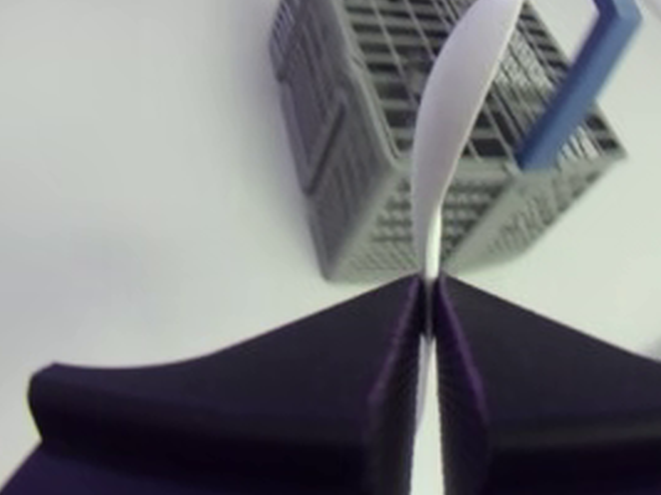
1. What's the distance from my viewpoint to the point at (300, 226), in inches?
13.6 in
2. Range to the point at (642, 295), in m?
0.385 m
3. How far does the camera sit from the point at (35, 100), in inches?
13.1 in
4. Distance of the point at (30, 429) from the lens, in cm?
24.3 cm
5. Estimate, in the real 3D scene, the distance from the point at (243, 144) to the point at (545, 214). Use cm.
19.5 cm
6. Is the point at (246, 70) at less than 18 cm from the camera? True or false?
False
